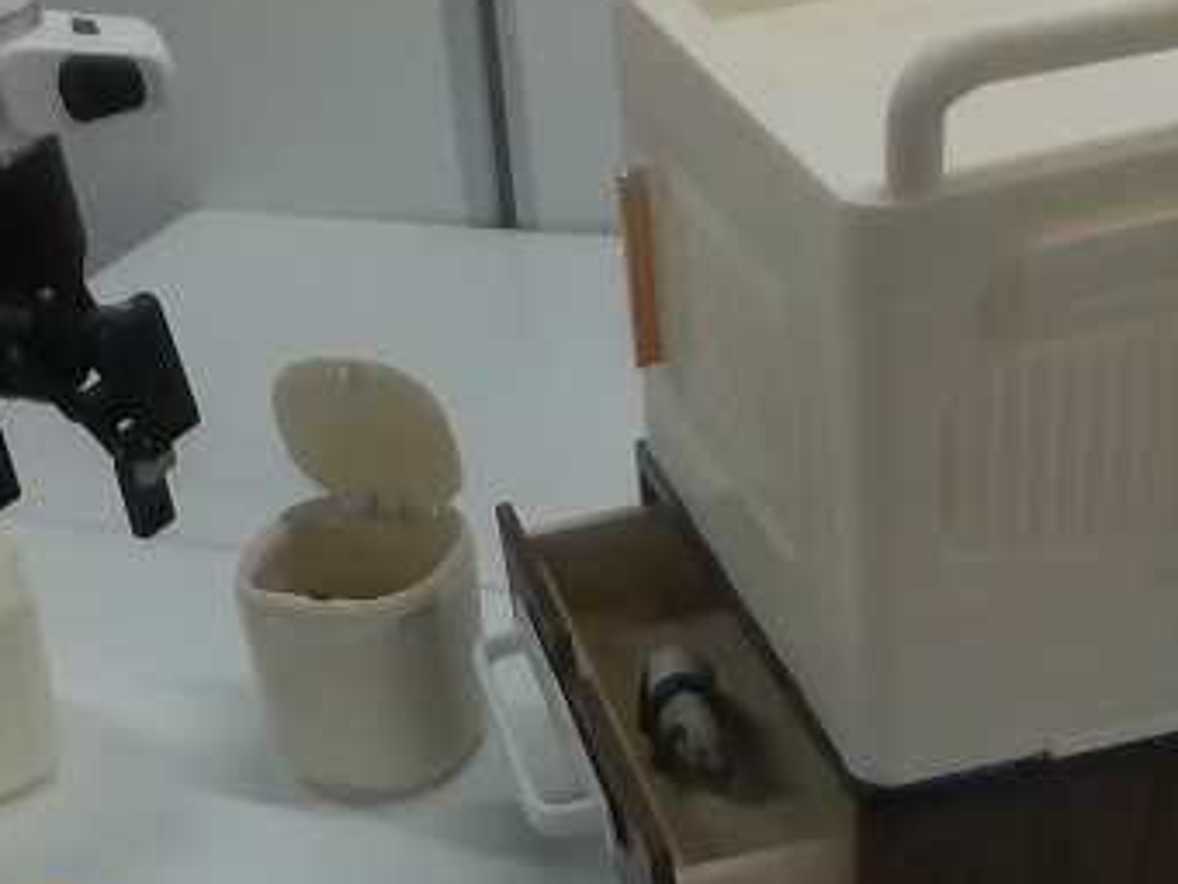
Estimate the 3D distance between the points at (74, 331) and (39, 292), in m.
0.020
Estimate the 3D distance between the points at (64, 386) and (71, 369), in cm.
0.9
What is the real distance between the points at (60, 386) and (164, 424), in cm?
4.5
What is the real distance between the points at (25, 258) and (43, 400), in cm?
7.1
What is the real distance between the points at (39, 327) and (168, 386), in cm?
5.7
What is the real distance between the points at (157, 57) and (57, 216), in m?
0.075
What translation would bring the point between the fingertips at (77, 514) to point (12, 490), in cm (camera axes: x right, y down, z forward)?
-3.4, -1.3, 2.6
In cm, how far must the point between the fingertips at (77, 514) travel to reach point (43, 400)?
6.2
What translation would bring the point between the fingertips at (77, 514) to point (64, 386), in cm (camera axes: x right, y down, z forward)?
0.6, -4.6, -6.6
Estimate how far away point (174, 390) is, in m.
0.857
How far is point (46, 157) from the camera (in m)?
0.830
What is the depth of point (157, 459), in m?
0.877
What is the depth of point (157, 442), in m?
0.850
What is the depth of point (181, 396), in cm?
85.8
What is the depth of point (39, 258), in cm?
83.1
